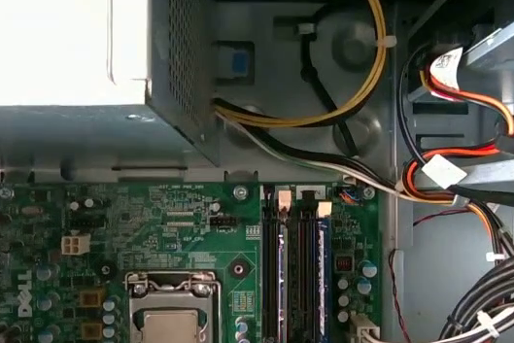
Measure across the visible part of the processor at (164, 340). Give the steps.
Actual span ≈ 3.2 cm
Opposite edges: (141, 340), (199, 340)
Span in pixels = 199 − 141 = 58 px
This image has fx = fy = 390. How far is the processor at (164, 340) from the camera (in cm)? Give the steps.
Depth = focal length × actual span / span in pixels = 390 × 3.2 / 58 = 21.5 cm
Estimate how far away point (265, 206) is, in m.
0.213
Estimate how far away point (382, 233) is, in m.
0.227
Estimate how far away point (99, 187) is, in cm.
21.6
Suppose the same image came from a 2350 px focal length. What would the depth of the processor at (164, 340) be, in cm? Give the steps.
Depth = focal length × actual span / span in pixels = 2350 × 3.2 / 58 = 129.7 cm
